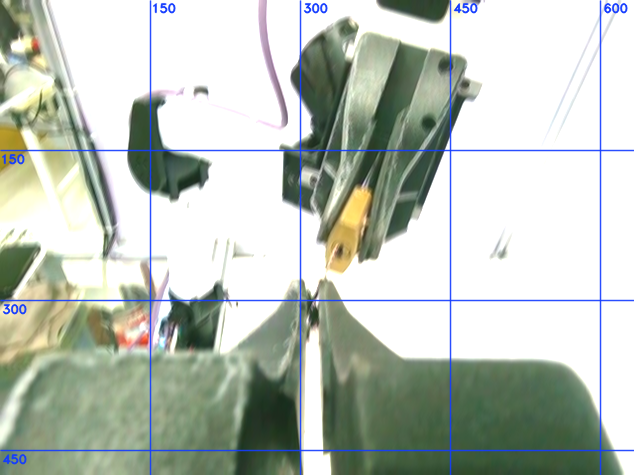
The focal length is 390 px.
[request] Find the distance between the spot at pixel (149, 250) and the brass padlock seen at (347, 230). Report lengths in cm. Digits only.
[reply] 87.9
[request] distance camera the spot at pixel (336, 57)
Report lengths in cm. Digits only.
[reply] 28.6
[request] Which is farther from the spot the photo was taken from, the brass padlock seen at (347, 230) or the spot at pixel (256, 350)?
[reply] brass padlock seen at (347, 230)
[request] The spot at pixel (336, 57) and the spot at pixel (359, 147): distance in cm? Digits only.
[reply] 13.8
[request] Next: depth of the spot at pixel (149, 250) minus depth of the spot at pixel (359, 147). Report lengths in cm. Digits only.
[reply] 74.1
